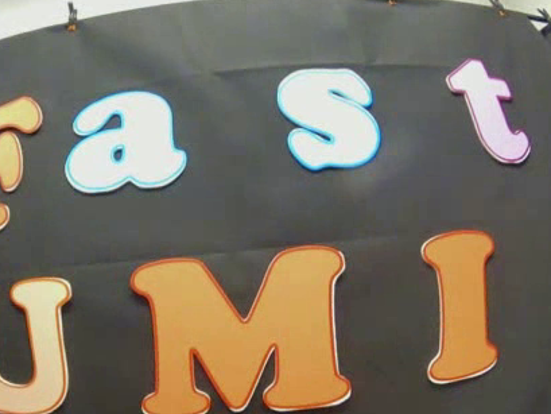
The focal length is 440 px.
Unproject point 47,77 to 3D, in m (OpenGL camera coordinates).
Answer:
(-0.523, 0.377, -0.898)

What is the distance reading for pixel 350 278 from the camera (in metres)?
0.78

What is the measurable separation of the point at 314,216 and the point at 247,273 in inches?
6.91

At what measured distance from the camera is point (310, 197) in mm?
825

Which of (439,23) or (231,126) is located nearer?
(231,126)

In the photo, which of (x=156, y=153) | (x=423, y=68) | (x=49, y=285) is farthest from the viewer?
(x=423, y=68)

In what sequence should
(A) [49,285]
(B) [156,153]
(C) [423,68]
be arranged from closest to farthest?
1. (A) [49,285]
2. (B) [156,153]
3. (C) [423,68]

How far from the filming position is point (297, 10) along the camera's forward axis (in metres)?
1.01

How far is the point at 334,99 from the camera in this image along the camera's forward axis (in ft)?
2.97

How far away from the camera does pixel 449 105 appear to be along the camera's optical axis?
0.94m

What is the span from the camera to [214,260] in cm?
76.7

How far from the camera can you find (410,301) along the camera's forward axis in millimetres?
781

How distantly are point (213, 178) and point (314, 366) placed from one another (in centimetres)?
43.8

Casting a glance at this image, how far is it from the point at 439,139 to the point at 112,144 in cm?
70.6

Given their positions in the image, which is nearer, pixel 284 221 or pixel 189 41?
pixel 284 221

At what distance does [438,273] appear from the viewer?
807mm

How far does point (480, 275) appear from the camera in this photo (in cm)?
81.5

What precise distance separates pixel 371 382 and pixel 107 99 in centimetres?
85.5

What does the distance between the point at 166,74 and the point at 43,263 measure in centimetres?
54.2

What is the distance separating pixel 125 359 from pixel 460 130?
896 millimetres

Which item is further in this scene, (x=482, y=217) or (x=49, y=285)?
(x=482, y=217)

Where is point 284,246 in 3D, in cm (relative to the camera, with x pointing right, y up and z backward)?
(1.8, -8.0, -78.8)

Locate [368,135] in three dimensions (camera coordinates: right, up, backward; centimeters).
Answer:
(20.0, 16.8, -88.0)
